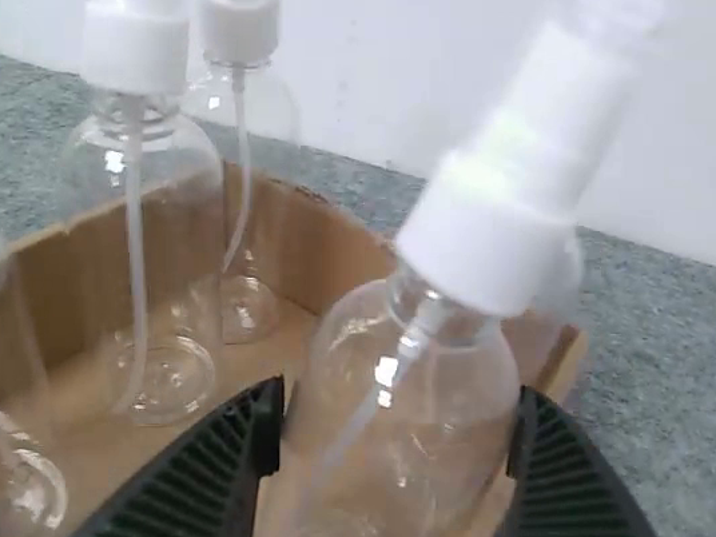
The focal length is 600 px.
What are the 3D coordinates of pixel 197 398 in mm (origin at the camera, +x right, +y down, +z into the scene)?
(-55, 45, 207)

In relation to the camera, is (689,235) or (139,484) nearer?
(139,484)

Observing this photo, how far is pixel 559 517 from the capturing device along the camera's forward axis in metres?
0.087

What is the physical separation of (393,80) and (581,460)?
1.082ft

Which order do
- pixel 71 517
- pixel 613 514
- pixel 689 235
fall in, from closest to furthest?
pixel 613 514
pixel 71 517
pixel 689 235

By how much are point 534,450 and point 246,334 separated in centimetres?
15.3

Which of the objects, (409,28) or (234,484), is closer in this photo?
(234,484)

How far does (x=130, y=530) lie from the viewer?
0.083m

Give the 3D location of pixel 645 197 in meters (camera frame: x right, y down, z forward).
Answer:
(0.173, -0.043, 0.365)

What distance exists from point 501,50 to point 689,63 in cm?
10.2

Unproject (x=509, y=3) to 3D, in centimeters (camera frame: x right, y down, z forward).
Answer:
(8.7, -15.3, 35.1)

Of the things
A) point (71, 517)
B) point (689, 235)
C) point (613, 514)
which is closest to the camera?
point (613, 514)

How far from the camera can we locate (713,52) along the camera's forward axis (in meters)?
0.324

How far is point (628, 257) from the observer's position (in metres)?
0.310

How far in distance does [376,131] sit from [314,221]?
0.192 meters

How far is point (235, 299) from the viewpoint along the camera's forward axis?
0.238m

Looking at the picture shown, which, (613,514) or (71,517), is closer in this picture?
(613,514)

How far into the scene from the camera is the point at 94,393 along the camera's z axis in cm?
21.1

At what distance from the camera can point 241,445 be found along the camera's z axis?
0.343 feet

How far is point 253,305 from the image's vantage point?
0.241 meters

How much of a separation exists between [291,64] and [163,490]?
0.358m

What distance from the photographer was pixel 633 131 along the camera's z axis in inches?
13.89

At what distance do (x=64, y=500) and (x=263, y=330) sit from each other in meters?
0.091
